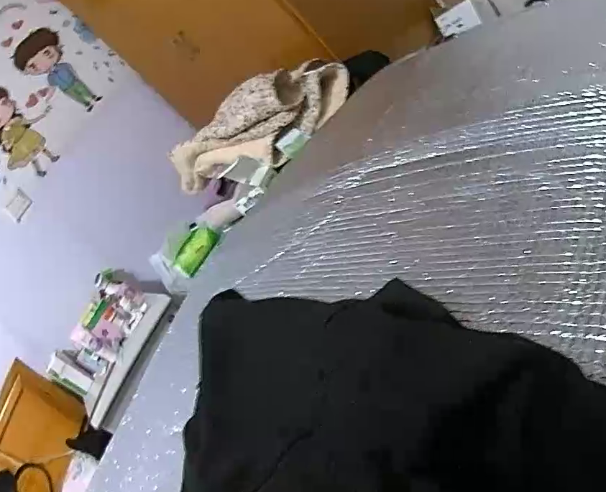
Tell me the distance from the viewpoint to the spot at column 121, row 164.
From where the picture was taken, the spot at column 121, row 164 is about 159.3 centimetres away.
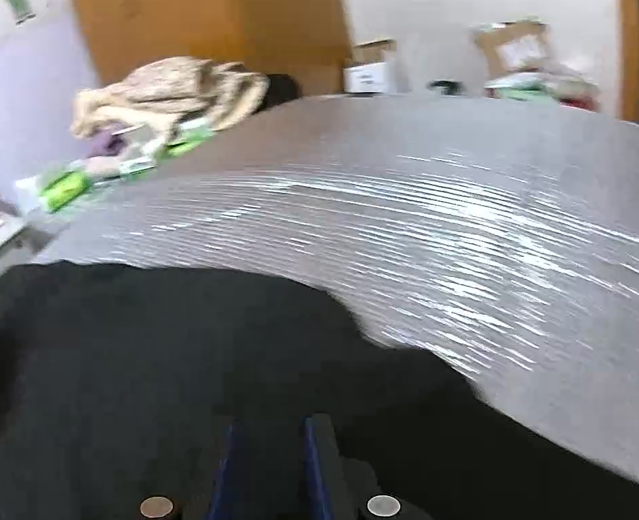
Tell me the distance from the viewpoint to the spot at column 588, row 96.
From where the picture was taken, the spot at column 588, row 96 is about 92.9 centimetres away.
